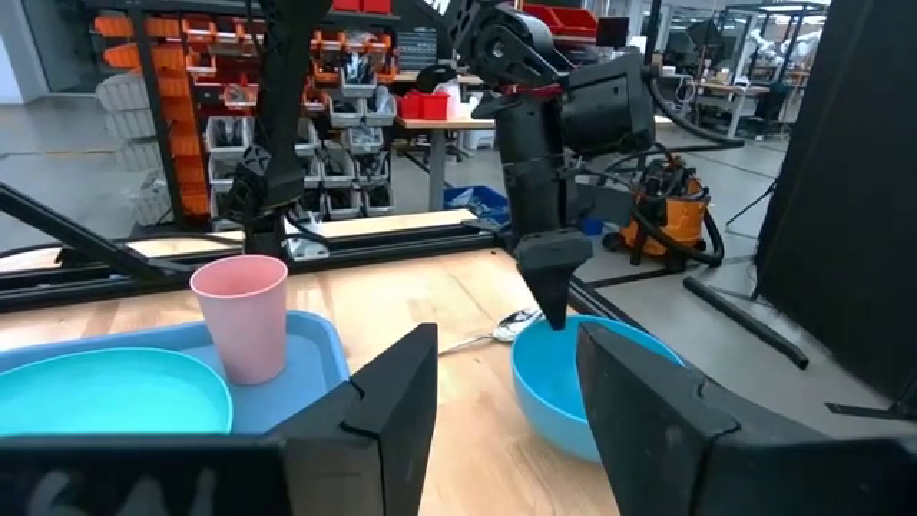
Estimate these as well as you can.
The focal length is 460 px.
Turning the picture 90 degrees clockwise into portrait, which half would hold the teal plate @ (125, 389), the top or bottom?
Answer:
Top
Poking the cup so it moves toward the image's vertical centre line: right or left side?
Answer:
Left
